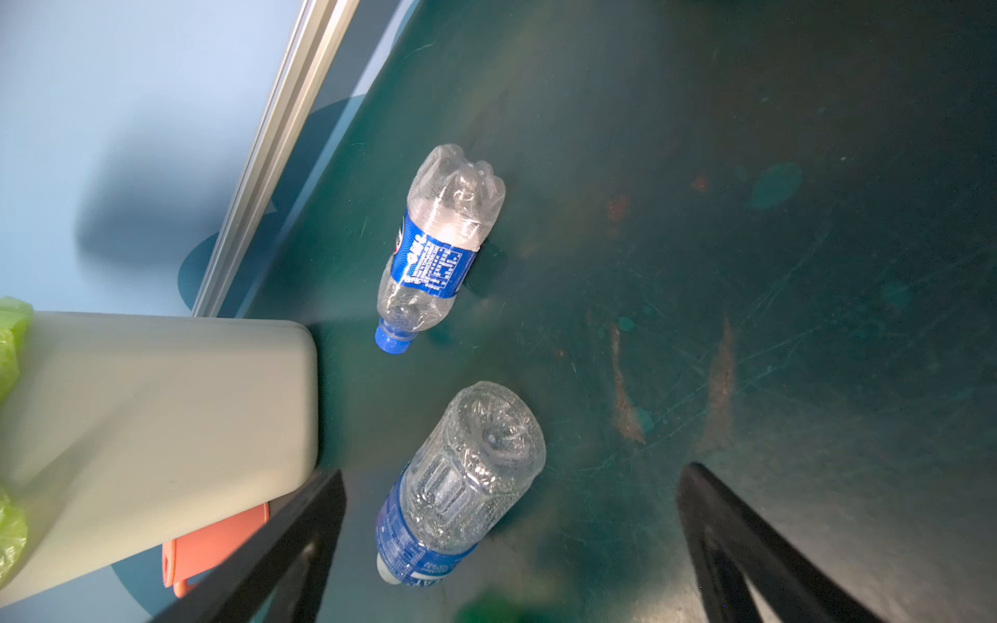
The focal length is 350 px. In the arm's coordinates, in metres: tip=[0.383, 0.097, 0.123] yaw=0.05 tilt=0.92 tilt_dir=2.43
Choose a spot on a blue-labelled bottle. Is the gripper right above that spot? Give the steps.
Blue-labelled bottle: pixel (455, 193)
Going straight down, the gripper lands at: (650, 411)
Offset right in the picture ≈ -0.093 m
Offset up in the picture ≈ 0.116 m
Picture right, in the arm's axes = (cos(yaw), sin(yaw)) = (cos(0.05), sin(0.05)) = (0.999, 0.050)
Picture up, in the arm's axes = (-sin(yaw), cos(yaw)) = (-0.050, 0.999)
Move = offset right × picture right + offset up × picture up = -0.093 × (0.999, 0.050) + 0.116 × (-0.050, 0.999) = (-0.099, 0.111) m
New position = tip + move = (0.383, 0.097) + (-0.099, 0.111) = (0.284, 0.208) m
Distance to move = √((-0.099)² + 0.111²) = 0.149 m
Lined up (within 0.02 m)? 0.149 ≥ 0.02, so no
